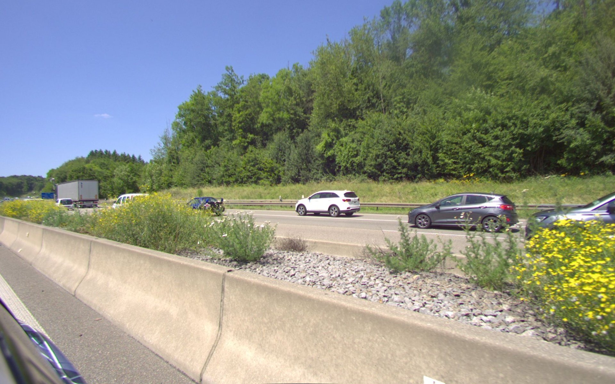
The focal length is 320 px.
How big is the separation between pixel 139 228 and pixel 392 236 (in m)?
8.19

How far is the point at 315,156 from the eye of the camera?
37.7 m

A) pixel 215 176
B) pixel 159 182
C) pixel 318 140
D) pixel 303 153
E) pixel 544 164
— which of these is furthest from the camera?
pixel 159 182

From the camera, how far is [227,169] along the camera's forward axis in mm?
46628

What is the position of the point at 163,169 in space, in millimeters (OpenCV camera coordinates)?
(-26133, -3957, 60039)

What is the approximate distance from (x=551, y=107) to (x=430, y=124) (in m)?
8.30

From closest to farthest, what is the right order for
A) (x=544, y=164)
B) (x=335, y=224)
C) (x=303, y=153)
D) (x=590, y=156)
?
(x=335, y=224)
(x=590, y=156)
(x=544, y=164)
(x=303, y=153)

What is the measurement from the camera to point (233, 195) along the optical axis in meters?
41.4

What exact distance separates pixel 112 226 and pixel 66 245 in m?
1.32

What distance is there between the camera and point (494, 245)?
857 cm

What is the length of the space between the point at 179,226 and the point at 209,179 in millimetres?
46355

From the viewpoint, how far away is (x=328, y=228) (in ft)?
45.6

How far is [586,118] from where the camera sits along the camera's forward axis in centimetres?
2168

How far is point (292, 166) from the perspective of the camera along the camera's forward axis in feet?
130

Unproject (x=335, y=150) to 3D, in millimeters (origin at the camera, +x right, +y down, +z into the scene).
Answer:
(3548, -4276, 34649)

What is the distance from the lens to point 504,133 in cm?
2349

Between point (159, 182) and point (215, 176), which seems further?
point (159, 182)

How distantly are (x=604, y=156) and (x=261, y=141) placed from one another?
38.1 metres

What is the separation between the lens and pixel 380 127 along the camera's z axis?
105ft

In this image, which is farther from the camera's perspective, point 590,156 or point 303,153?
point 303,153

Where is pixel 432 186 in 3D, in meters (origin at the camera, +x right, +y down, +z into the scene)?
(10.61, -0.34, 26.12)

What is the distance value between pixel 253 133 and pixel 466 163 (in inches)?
1223

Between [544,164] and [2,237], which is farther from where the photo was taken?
[544,164]
